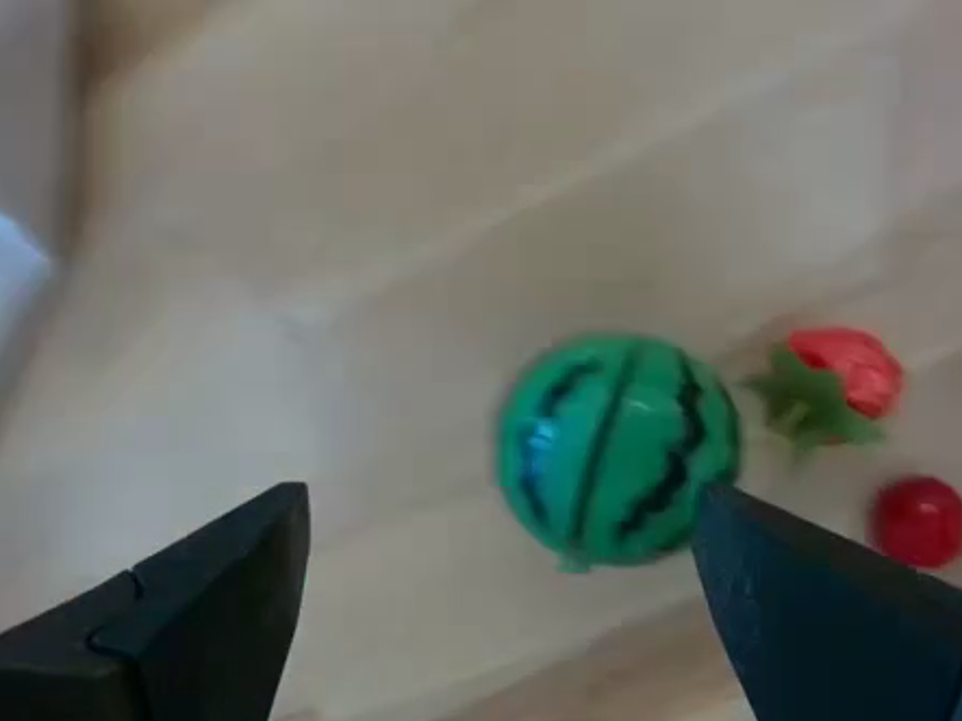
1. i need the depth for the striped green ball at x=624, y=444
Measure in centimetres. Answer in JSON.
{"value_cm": 16.0}
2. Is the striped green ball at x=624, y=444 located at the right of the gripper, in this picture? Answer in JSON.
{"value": true}
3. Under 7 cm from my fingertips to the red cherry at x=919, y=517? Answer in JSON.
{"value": false}
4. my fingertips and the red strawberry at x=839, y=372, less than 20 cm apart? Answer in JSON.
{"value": true}
